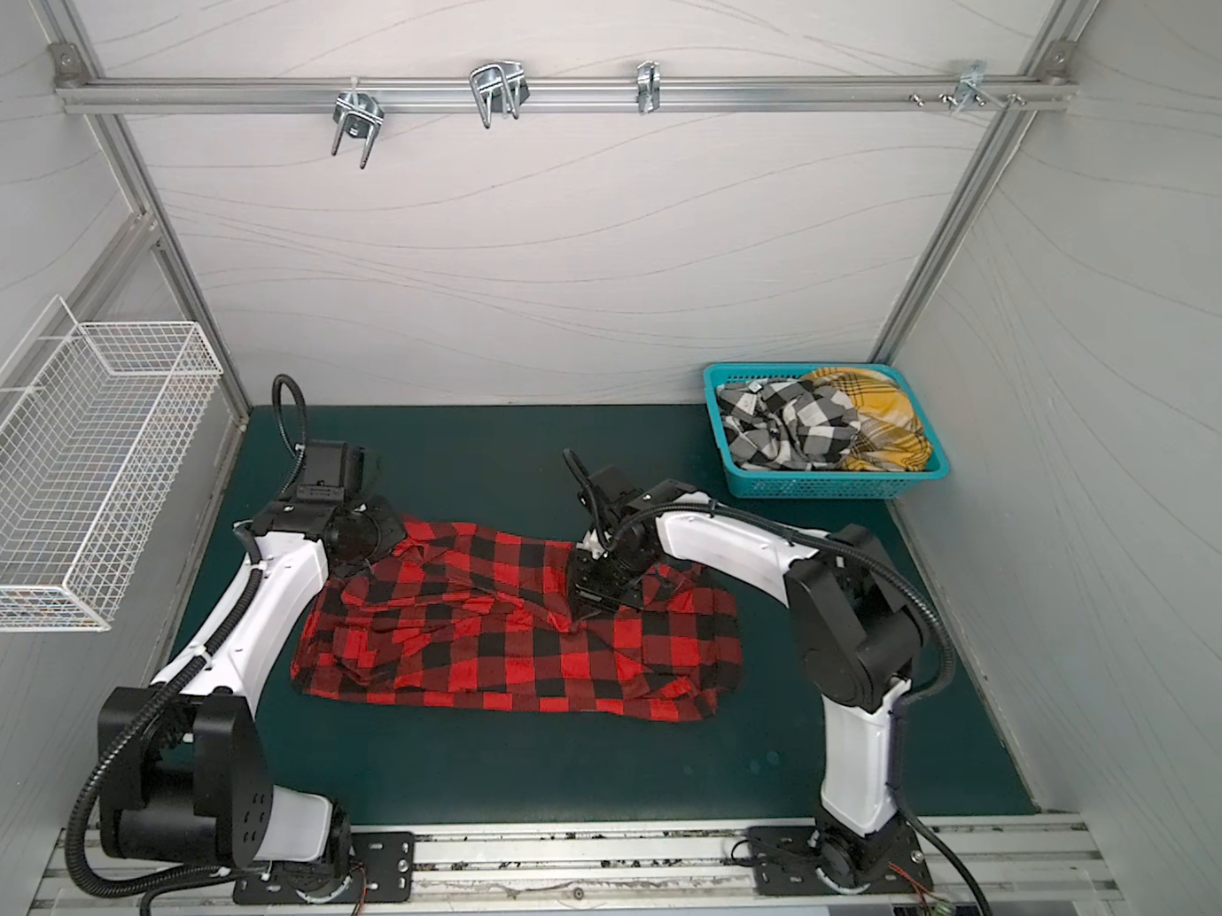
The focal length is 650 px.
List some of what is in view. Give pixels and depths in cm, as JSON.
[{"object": "yellow plaid shirt", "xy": [890, 435], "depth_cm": 105.3}, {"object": "black white checked shirt", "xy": [772, 423], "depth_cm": 111.6}, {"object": "teal plastic basket", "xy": [820, 431], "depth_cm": 106.1}, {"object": "white wire basket", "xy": [41, 509], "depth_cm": 69.7}]
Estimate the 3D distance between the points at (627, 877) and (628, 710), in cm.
18.9
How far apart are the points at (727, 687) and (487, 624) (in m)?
0.345
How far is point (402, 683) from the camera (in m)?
0.885
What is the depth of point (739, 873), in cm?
75.0
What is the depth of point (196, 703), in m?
0.442
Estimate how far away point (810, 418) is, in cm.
107.7
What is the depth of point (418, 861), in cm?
76.3
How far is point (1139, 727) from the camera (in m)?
0.488
